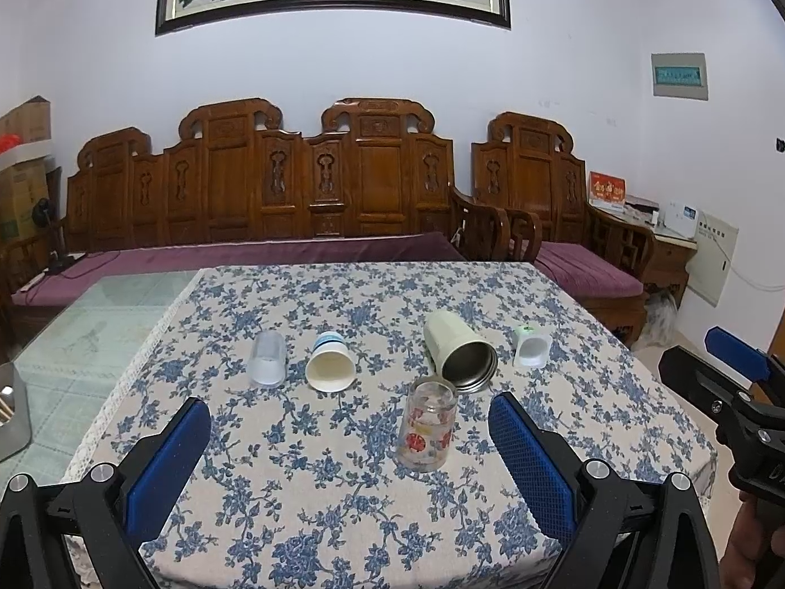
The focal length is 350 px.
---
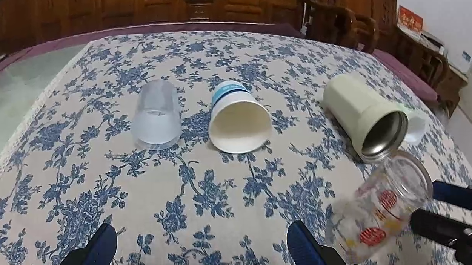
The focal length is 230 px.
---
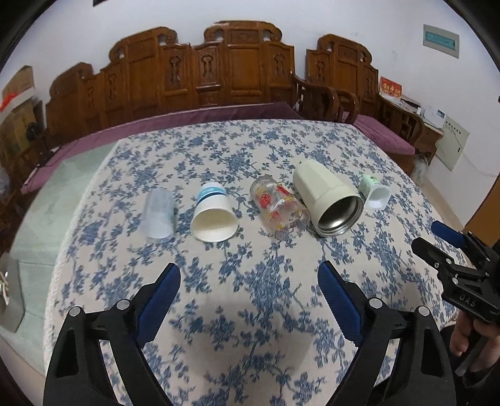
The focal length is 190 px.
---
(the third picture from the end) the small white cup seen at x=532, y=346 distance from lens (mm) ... 527
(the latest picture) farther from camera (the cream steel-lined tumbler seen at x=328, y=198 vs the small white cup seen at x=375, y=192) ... small white cup
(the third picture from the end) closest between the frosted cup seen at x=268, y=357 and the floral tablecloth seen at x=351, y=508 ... floral tablecloth
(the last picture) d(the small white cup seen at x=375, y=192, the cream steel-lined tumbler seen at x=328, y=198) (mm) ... 167
